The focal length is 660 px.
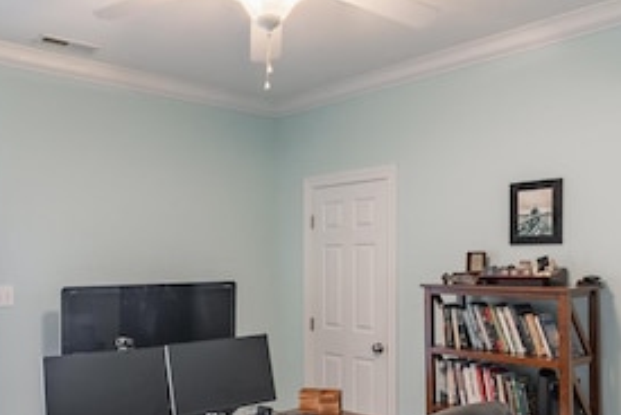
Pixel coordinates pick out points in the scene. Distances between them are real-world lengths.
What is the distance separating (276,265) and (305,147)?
2.76ft

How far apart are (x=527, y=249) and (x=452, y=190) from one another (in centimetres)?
55

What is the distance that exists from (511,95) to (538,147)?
312 millimetres

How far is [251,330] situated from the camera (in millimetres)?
4484

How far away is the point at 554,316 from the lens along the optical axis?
3.05 metres

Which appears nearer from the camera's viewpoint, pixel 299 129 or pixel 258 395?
pixel 258 395

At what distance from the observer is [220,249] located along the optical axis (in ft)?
14.3

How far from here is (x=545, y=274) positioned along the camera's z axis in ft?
9.96

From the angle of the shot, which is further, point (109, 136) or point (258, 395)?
point (109, 136)

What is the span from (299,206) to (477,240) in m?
1.40

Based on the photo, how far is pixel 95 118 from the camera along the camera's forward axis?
12.7 ft

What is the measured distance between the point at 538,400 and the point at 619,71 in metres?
1.52

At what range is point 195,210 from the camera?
14.0 ft

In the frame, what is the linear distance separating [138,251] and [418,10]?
7.79ft

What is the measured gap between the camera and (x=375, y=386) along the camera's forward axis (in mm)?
3990

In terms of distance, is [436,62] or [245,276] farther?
[245,276]

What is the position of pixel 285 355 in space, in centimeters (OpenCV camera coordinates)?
(-18, 106, 455)

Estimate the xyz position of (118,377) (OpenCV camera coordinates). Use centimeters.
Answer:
(-67, 60, 220)

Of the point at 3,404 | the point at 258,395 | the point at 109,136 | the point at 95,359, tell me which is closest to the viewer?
the point at 95,359

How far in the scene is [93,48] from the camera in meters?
3.55

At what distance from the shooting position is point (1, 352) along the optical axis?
3326mm

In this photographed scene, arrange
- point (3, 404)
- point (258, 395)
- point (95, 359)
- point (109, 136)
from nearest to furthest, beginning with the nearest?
point (95, 359) → point (258, 395) → point (3, 404) → point (109, 136)

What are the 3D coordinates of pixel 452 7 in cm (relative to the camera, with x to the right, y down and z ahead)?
(62, -86, 312)
